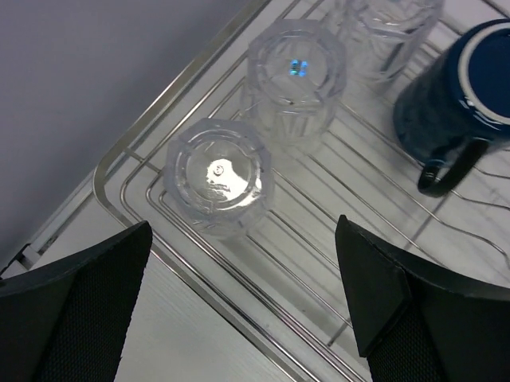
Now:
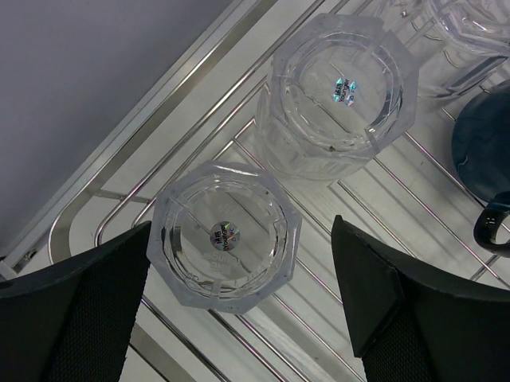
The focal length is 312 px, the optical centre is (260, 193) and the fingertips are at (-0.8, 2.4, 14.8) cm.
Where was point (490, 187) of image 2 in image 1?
[424, 148]
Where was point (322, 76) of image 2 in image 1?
[282, 59]
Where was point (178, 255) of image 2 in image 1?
[185, 188]
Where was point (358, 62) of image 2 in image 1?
[305, 49]
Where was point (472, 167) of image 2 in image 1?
[407, 135]
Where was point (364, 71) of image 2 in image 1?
[310, 54]
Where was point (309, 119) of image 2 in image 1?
[276, 86]
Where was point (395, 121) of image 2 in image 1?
[334, 86]
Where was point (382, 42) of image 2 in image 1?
[320, 35]
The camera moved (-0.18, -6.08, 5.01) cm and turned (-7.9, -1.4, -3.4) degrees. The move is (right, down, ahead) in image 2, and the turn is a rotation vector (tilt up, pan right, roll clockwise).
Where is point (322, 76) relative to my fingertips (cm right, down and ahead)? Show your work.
Same point in image 1: (282, 59)
Lens distortion: small
Without the rotation = (282, 59) rotated by (7.9, 1.4, 3.4) degrees = (301, 6)
Shift in y = 6 - 76 = -70 px
Pixels from centre = 6 - 193 = -187 px
Depth = (focal length · move down - pixels from centre · move ahead) / shift = (312 · (-6.08) - (-187) · 5.01) / (-70) = (-1896.96 - (-936.87)) / (-70) = -960.09 / (-70) = 13.7 cm
Right of the camera = (x - centre x) · depth / focal length = (322 - 260) · 13.7 / 312 = 2.7 cm
Down from the camera = (y - centre y) · depth / focal length = (76 - 193) · 13.7 / 312 = -5.1 cm
From the fingertips = (right, down, depth) - fingertips = (2.7, -5.1, 13.7) - (-0.8, 2.4, 14.8) = (3.5, -7.5, -1.1) cm
Would the fingertips close on that exact spot? no
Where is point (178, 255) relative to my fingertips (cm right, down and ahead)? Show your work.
Same point in image 1: (185, 188)
Lens distortion: small
Without the rotation = (185, 188) rotated by (7.9, 1.4, 3.4) degrees = (194, 140)
Shift in y = 140 - 255 = -115 px
Pixels from centre = 140 - 193 = -53 px
Depth = (focal length · move down - pixels from centre · move ahead) / shift = (312 · (-6.08) - (-53) · 5.01) / (-115) = (-1896.96 - (-265.53)) / (-115) = -1631.43 / (-115) = 14.2 cm
Right of the camera = (x - centre x) · depth / focal length = (178 - 260) · 14.2 / 312 = -3.7 cm
Down from the camera = (y - centre y) · depth / focal length = (255 - 193) · 14.2 / 312 = 2.8 cm
From the fingertips = (right, down, depth) - fingertips = (-3.7, 2.8, 14.2) - (-0.8, 2.4, 14.8) = (-2.9, 0.4, -0.6) cm
Would the fingertips close on that exact spot? maybe
